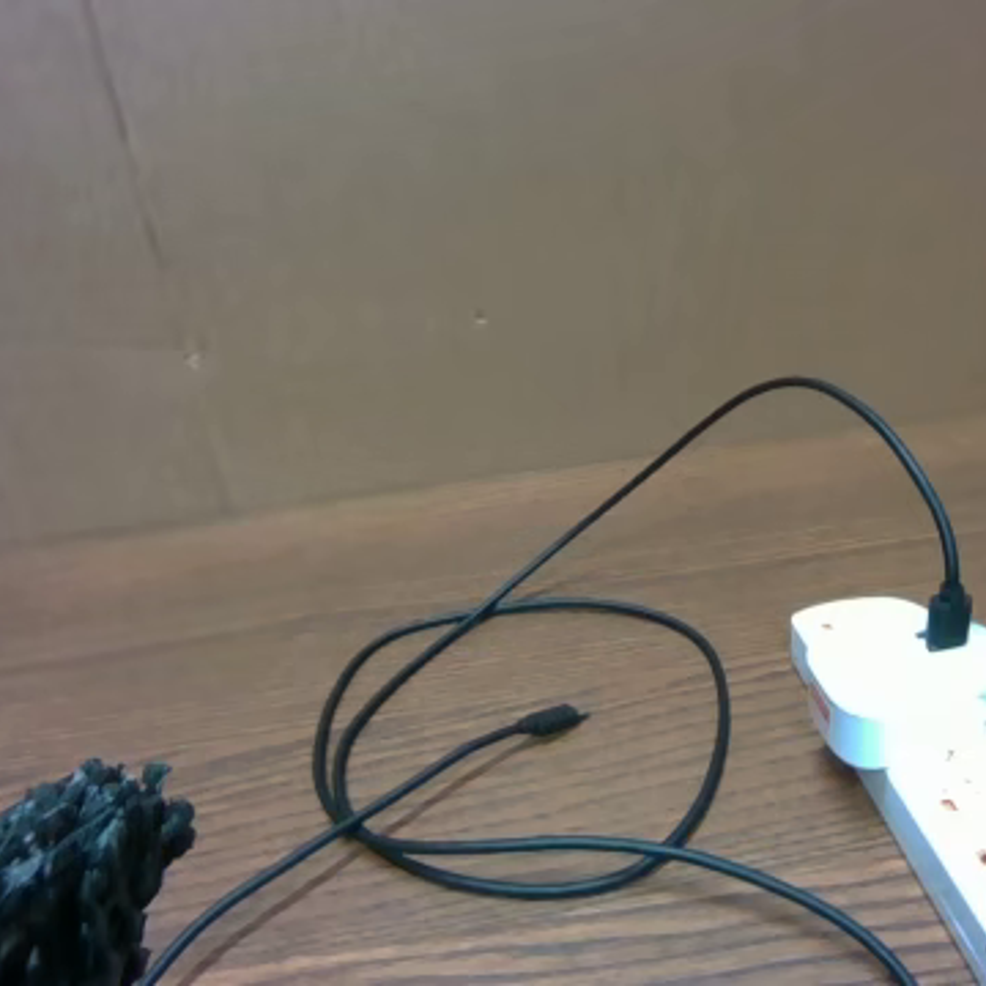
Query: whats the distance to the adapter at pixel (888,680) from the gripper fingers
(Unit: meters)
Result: ~0.240 m
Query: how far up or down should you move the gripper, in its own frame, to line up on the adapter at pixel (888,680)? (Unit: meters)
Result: down by 0.118 m
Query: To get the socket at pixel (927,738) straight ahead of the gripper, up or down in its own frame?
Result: down
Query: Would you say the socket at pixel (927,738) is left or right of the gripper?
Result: right
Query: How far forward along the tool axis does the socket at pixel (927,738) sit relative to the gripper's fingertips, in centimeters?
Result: ~17.2 cm
